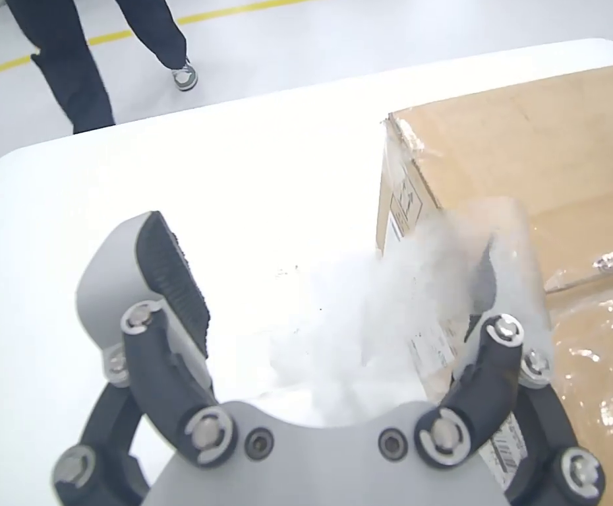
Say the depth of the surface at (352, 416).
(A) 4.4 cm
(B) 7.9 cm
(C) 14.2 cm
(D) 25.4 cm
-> D
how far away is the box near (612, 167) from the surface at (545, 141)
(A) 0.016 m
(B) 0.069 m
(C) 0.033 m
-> C
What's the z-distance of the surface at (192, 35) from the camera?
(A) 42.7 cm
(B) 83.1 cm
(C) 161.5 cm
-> C
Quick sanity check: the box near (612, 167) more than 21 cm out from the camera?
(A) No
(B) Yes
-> A
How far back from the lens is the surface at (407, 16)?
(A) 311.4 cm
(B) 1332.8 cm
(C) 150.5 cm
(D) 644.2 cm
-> C
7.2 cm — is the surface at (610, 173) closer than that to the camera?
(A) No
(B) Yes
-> A
